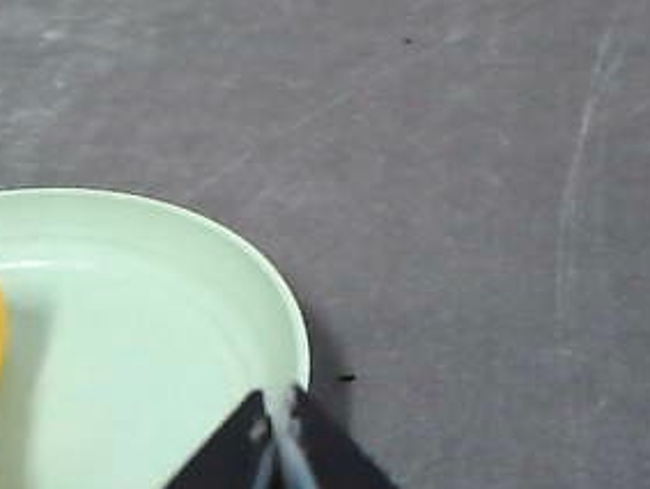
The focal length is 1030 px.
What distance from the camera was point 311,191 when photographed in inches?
15.80

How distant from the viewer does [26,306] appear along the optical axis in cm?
34.2

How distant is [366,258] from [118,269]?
86mm

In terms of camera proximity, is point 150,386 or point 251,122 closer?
point 150,386

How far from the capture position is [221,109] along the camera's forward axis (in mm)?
462

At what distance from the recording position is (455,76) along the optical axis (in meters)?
0.474

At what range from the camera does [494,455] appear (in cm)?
28.7

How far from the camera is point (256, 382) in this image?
0.301 m

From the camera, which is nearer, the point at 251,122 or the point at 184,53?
the point at 251,122

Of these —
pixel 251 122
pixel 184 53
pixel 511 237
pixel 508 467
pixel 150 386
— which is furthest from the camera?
pixel 184 53

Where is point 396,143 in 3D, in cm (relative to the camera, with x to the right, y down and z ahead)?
(2.9, -4.2, 42.8)

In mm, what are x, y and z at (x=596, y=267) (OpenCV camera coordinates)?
(91, 8, 353)

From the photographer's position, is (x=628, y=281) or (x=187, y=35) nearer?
(x=628, y=281)

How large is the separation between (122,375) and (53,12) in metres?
0.318

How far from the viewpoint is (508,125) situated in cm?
43.5

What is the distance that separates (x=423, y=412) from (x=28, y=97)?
273mm

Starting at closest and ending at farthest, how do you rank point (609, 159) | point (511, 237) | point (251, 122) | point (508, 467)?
1. point (508, 467)
2. point (511, 237)
3. point (609, 159)
4. point (251, 122)

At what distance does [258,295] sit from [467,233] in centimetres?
9.4

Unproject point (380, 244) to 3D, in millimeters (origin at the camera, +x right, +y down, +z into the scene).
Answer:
(20, 0, 370)

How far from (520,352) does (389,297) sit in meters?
0.049

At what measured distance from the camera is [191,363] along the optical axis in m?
0.313

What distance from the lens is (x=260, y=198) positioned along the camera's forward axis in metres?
0.400

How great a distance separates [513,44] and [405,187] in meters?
0.136
